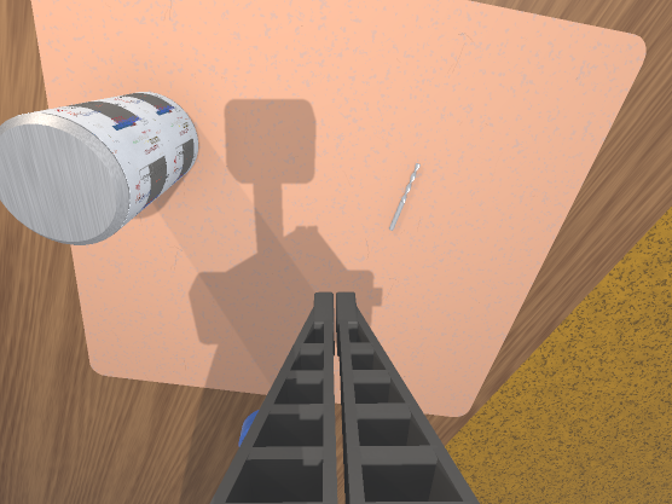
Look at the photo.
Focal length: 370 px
The can seen at (90, 163) from pixel (480, 457), distance (cm)? 204.6
What distance separates the can seen at (90, 163) from the camera (cm)? 16.8
Say which is nearer to the lens: pixel (46, 122) or pixel (502, 67). pixel (46, 122)
So how far is pixel (273, 146) from pixel (46, 122) (cm)? 15.2
Can you see whether pixel (62, 435) or pixel (480, 457) is farther from the camera? pixel (480, 457)
